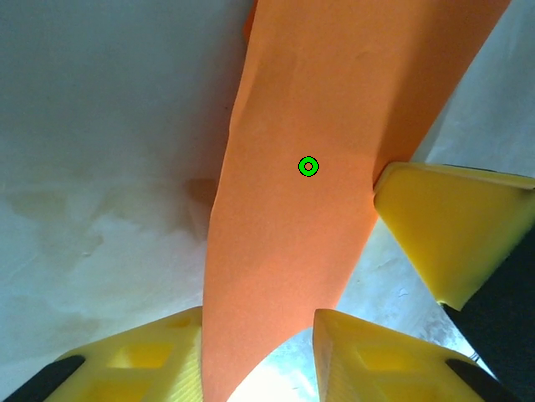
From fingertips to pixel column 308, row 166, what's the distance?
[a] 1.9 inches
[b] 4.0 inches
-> [a]
